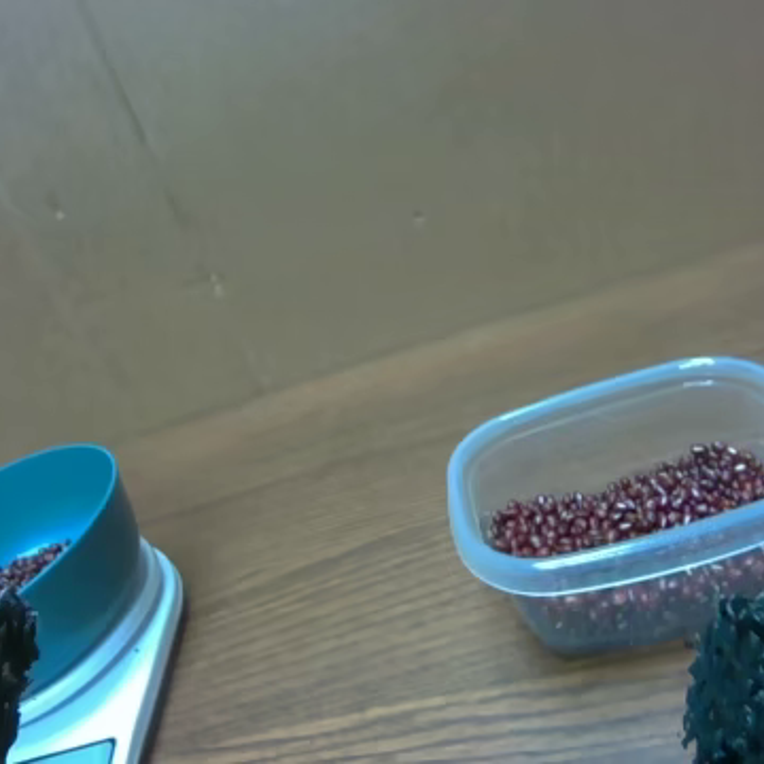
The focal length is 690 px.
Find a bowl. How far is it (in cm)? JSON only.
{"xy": [616, 595], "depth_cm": 27.6}
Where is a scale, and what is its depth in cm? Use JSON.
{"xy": [88, 718], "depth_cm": 34.5}
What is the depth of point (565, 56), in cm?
53.8
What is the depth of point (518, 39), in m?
0.53
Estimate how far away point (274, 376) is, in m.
0.67
